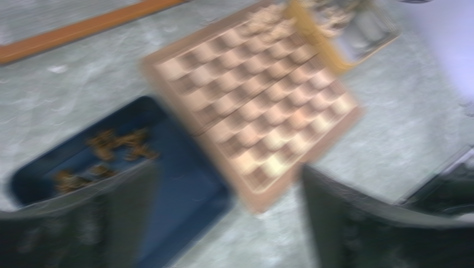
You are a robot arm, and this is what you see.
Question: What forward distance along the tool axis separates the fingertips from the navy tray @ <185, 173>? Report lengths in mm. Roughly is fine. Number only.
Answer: 96

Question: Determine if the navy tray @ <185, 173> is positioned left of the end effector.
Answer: Yes.

